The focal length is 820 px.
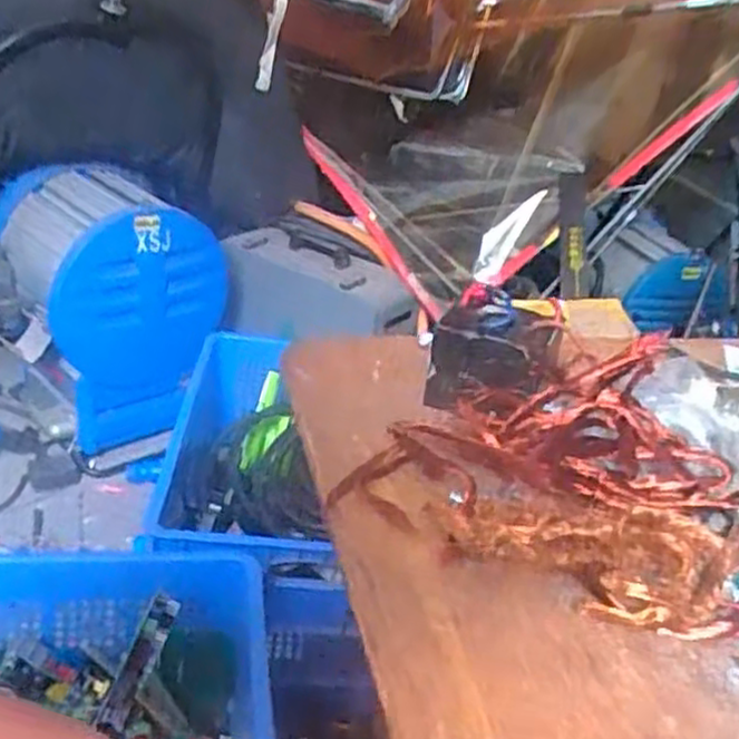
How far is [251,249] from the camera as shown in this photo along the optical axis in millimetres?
1754

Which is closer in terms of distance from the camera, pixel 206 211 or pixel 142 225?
pixel 142 225

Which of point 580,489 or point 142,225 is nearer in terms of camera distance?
point 580,489

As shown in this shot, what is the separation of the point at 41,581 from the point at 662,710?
804 mm

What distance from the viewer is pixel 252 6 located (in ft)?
4.287

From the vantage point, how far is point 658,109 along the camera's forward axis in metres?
1.871

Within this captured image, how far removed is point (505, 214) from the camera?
5.524ft

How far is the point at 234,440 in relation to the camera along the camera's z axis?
4.629ft

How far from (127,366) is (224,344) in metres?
0.251

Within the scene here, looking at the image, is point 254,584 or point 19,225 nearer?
point 254,584

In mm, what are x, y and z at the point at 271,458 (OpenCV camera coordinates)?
(-165, 151, 1387)

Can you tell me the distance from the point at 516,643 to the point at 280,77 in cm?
142.0

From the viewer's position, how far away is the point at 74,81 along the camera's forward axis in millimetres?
1391

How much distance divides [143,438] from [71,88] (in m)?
0.680

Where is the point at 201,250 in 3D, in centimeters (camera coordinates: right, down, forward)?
(-29.5, -20.9, 145.0)

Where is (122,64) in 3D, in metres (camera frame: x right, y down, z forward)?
(-0.411, -0.507, 1.378)

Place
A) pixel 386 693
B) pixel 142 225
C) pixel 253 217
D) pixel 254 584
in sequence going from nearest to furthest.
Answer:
pixel 386 693 < pixel 254 584 < pixel 142 225 < pixel 253 217

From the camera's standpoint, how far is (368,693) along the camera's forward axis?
1.118 m

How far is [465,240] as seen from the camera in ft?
5.768

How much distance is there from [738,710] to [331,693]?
816 mm

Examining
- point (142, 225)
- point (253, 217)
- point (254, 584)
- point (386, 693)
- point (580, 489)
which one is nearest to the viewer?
point (386, 693)

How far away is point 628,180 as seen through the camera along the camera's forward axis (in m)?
1.668

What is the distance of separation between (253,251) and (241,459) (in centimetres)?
52.1
